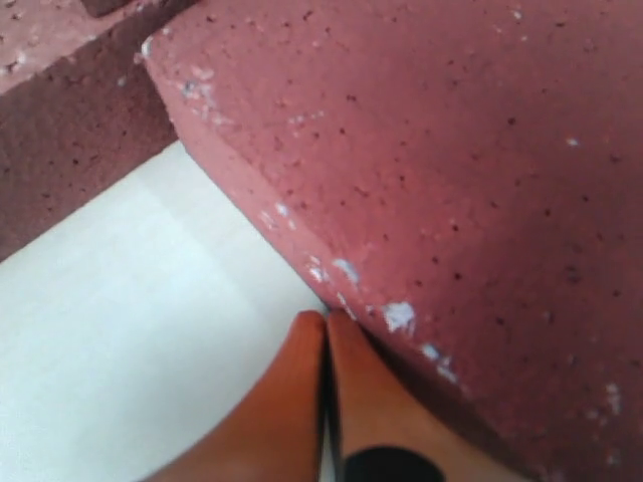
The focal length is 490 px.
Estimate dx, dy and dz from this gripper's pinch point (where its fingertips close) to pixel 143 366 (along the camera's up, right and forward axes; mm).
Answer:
(-6, -47, 8)

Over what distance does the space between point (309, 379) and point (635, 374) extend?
55 mm

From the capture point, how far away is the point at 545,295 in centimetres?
8.9

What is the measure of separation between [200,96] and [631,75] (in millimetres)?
92

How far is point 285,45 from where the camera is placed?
4.23 inches

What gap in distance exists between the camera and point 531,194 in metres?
0.096

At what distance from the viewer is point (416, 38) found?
10.9 cm

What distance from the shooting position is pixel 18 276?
134 millimetres

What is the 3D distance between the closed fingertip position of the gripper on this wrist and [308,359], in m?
0.029

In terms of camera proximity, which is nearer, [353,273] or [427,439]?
[427,439]

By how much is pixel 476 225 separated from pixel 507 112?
26 mm

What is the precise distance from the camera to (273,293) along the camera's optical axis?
0.449 ft

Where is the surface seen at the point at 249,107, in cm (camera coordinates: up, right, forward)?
(2.3, -1.5, 10.3)

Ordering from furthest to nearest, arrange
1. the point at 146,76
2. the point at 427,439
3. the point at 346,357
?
the point at 146,76
the point at 346,357
the point at 427,439

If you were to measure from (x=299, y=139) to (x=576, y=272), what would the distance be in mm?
58

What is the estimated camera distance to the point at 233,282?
0.449ft

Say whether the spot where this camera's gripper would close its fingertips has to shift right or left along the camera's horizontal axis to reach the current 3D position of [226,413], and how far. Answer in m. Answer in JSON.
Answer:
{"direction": "left", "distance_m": 0.025}

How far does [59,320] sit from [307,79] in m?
0.090

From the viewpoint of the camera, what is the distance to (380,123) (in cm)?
10.2

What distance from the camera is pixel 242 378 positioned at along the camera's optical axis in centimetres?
12.9

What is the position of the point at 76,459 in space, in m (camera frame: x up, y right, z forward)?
(-0.058, -0.058, 0.119)

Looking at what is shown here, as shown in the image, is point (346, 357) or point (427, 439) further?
point (346, 357)

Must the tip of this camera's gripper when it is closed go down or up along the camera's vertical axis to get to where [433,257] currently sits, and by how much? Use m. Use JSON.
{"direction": "up", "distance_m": 0.025}

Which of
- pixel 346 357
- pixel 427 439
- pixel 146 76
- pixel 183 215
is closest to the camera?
pixel 427 439

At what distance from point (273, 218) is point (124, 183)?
0.059 m

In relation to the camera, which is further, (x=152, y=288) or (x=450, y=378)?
(x=152, y=288)

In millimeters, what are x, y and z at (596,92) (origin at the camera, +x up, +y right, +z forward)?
(26, 58, 105)
